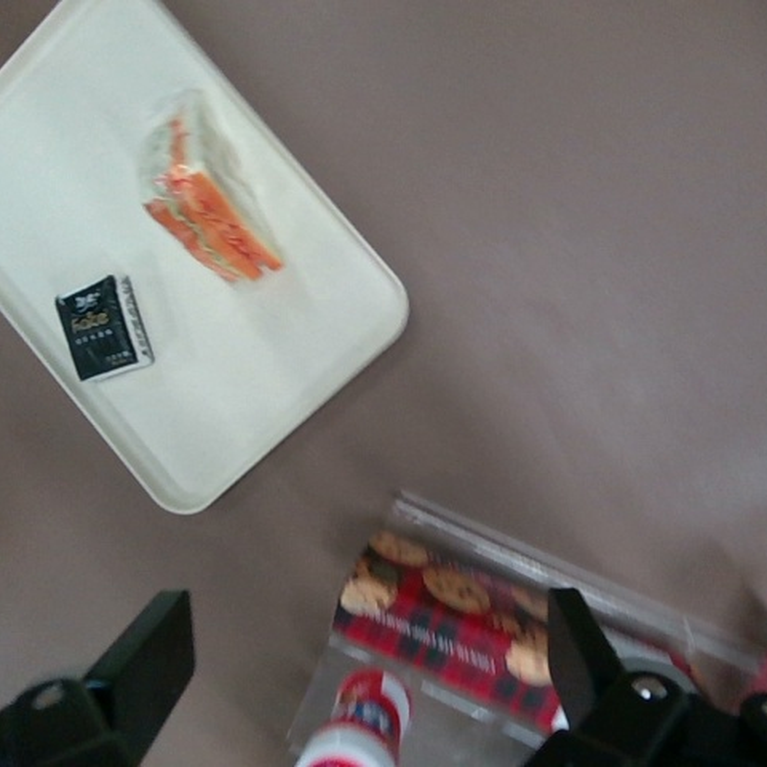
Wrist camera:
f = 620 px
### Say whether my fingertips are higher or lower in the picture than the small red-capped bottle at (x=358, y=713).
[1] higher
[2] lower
1

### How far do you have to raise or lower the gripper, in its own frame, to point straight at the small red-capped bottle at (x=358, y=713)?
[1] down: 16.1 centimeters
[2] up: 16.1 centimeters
1

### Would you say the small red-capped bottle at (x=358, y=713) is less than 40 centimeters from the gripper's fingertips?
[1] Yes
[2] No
1

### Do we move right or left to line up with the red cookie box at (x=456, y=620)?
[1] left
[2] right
2

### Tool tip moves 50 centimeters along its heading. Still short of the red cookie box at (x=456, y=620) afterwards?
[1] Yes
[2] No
2

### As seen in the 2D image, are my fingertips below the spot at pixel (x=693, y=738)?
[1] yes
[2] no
2

